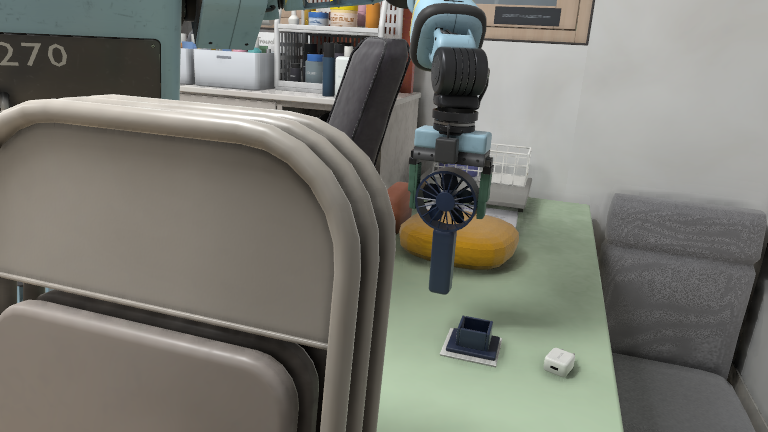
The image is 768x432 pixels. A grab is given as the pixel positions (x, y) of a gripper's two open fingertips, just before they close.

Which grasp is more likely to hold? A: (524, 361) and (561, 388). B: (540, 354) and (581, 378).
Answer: B

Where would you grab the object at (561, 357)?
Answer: [[541, 360], [577, 373]]

